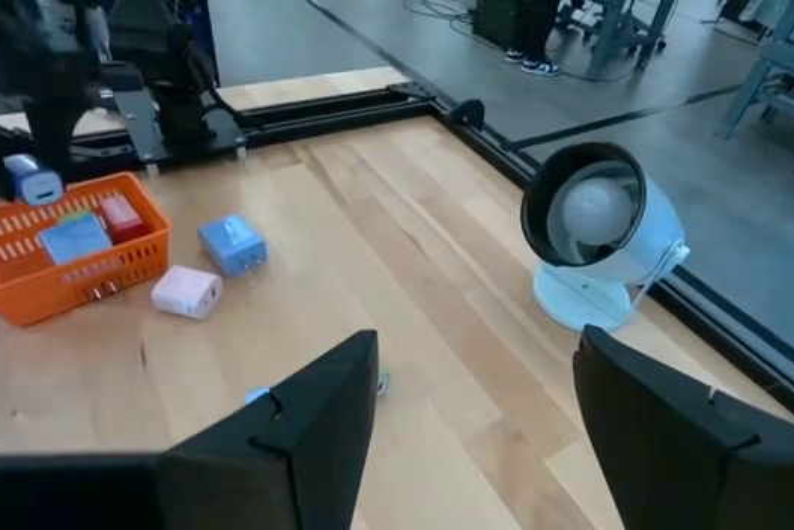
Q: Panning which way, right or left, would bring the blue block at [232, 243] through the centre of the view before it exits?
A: left
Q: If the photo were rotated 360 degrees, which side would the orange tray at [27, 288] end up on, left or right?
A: left
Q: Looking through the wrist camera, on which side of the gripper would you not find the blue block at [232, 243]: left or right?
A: right
